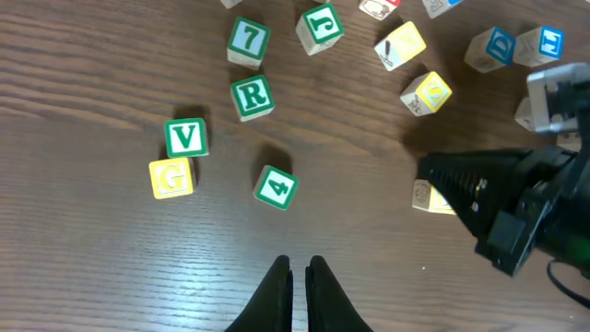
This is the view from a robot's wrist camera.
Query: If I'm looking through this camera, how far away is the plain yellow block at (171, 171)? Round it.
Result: I'd say 0.24 metres.
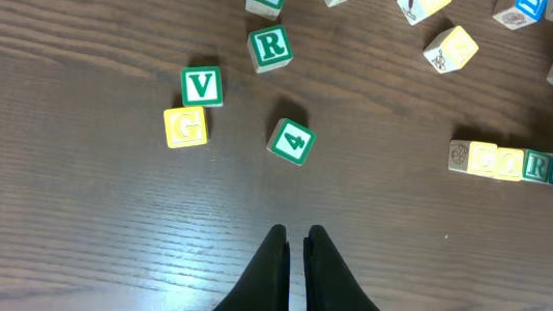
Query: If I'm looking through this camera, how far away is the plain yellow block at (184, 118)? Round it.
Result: I'd say 0.26 metres.
